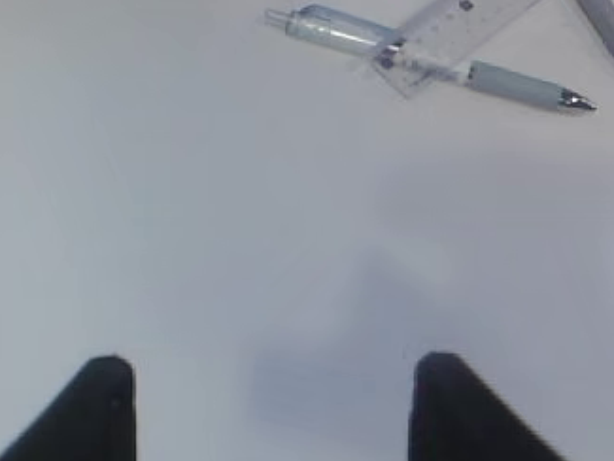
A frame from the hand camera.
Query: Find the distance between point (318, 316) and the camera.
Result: approx. 36.4 centimetres
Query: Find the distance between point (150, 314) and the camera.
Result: approx. 35.9 centimetres
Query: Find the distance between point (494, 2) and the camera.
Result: approx. 42.7 centimetres
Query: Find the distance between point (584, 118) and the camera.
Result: approx. 41.3 centimetres
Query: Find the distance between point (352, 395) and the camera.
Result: approx. 35.3 centimetres
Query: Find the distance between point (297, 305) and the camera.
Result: approx. 36.5 centimetres
